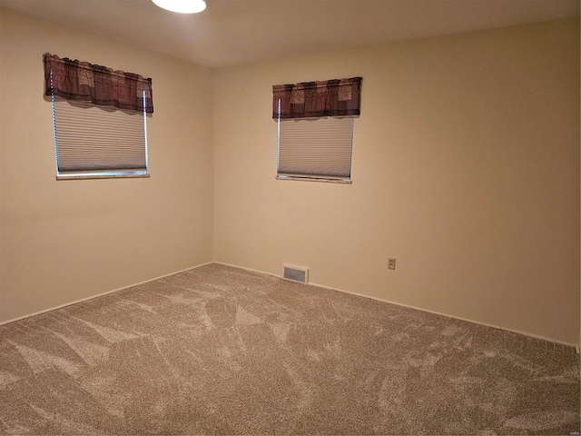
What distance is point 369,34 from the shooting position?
308 centimetres

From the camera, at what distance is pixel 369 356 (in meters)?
2.55

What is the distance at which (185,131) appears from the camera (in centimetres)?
418

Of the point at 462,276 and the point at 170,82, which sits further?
the point at 170,82

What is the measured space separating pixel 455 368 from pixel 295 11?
2692 millimetres

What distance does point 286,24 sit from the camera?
2.92 m

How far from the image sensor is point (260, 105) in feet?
13.5

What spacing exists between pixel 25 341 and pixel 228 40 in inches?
114

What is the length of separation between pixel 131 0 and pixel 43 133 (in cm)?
129

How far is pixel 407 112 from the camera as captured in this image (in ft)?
10.8

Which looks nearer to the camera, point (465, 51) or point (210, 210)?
point (465, 51)

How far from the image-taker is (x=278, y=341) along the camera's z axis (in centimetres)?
273

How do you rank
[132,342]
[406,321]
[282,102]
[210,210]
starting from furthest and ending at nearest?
[210,210] → [282,102] → [406,321] → [132,342]

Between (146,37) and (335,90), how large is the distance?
179cm

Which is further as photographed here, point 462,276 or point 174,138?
point 174,138

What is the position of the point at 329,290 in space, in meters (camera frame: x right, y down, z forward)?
(0.40, 0.76, 3.86)

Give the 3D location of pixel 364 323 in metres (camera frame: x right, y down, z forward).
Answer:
(0.62, 0.88, 3.07)

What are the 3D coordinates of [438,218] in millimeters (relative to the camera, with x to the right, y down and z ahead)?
(1295, 4, 3215)

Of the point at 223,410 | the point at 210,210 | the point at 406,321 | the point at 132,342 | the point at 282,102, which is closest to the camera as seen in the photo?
the point at 223,410

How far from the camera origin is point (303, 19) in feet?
9.17

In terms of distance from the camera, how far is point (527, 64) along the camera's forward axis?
2.76 meters

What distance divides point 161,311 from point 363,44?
300cm

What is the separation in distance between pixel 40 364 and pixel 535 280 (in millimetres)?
3554
